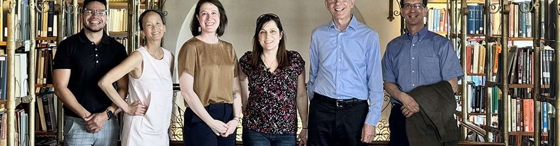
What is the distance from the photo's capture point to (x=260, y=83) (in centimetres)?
334

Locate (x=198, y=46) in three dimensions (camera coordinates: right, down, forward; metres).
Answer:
(-0.40, -0.13, 3.36)

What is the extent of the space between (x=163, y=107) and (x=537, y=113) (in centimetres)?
205

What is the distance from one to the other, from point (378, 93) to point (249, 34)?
6.80 m

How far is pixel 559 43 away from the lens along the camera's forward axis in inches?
132

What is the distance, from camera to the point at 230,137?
3.52 m

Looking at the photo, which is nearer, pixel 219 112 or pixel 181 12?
pixel 219 112

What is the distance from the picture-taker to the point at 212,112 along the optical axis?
11.2 feet

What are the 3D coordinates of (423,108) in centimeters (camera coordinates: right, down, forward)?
(76, 19, 359)

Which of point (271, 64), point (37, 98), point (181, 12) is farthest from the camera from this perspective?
point (181, 12)

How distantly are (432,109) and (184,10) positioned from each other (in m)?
6.60

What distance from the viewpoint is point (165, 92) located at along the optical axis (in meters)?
3.47

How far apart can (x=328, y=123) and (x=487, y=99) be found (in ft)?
5.70

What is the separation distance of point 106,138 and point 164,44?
6.08 m

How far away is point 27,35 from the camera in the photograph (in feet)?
11.7

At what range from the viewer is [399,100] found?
3.68 m

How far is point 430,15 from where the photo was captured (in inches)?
324

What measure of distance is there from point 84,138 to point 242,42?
257 inches

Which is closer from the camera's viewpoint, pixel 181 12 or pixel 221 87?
pixel 221 87

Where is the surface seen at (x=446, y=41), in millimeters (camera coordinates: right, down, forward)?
(899, -169, 3676)

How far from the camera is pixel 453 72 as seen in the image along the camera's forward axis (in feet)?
12.1

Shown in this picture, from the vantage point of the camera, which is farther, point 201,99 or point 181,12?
point 181,12

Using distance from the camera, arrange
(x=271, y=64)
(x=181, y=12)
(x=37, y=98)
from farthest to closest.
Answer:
(x=181, y=12)
(x=37, y=98)
(x=271, y=64)
